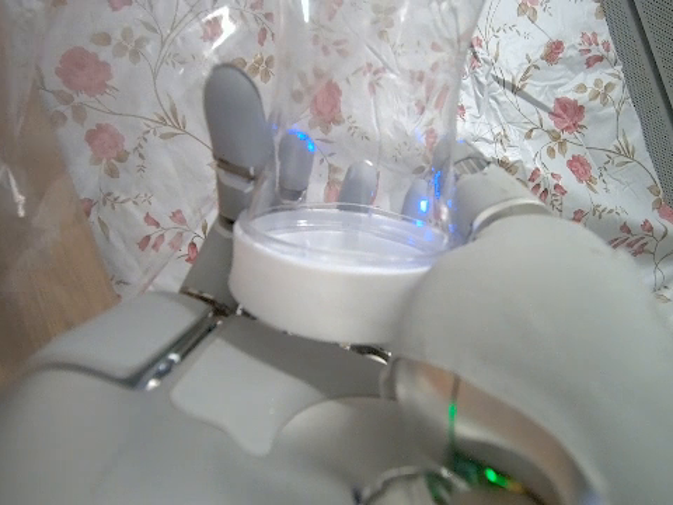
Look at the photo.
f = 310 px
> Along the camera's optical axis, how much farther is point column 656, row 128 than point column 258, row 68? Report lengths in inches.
21.3 inches behind.
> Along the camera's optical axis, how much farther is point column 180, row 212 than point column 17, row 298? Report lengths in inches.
6.6 inches behind.
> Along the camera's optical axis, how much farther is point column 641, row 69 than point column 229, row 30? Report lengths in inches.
20.4 inches behind.
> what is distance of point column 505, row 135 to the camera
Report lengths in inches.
Maybe 19.4 inches.
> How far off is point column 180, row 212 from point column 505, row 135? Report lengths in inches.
Somewhere around 20.2 inches.
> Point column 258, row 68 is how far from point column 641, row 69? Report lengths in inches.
That's roughly 49.8 inches.
